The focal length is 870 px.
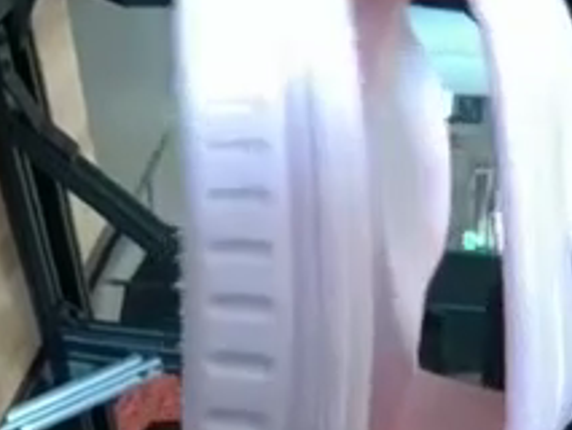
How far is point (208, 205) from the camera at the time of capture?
7.7cm

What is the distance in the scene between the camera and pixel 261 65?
7.9 cm

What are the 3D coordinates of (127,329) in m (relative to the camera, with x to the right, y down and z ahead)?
(-0.141, 0.101, 0.758)

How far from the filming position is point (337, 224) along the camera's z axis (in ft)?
0.251

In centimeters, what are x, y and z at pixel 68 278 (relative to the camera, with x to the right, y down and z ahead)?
(-19.6, 5.6, 76.5)

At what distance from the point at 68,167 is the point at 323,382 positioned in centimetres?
62.1

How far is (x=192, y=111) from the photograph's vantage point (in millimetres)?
80

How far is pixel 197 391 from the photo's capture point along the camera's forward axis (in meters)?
0.077

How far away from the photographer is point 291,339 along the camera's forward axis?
0.076 metres

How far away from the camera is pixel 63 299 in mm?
756

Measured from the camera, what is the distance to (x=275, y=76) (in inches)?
3.09

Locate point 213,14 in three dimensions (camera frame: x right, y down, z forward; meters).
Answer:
(-0.007, -0.018, 0.083)

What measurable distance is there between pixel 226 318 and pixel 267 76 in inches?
0.84

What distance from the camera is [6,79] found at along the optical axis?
627mm
